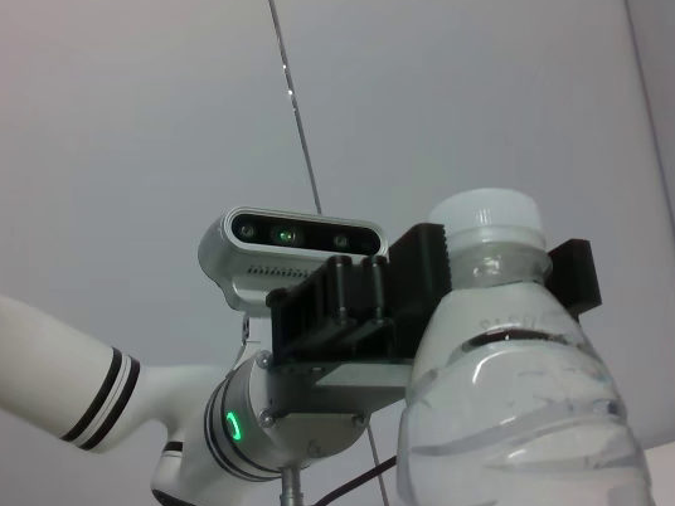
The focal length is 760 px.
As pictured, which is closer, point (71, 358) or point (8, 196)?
point (71, 358)

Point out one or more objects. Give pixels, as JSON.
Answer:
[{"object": "bottle", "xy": [520, 447]}]

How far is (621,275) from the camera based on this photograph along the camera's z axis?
80.2 centimetres

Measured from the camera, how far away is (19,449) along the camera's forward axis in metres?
0.716

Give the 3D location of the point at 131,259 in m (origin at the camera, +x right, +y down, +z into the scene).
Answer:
(-0.195, 0.007, 0.725)

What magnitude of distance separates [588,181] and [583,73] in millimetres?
112

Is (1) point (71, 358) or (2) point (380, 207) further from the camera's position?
(2) point (380, 207)

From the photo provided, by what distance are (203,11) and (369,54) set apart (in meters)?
0.165

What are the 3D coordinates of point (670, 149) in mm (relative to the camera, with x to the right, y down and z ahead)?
(337, -105, 777)

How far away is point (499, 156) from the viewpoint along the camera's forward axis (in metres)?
0.780

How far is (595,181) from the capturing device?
0.796 meters

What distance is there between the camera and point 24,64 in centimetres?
70.6

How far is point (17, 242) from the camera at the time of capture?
70.9 centimetres

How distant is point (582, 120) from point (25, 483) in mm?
653

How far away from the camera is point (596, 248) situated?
0.797 meters

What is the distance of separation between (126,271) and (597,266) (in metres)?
0.476

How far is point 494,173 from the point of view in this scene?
780mm
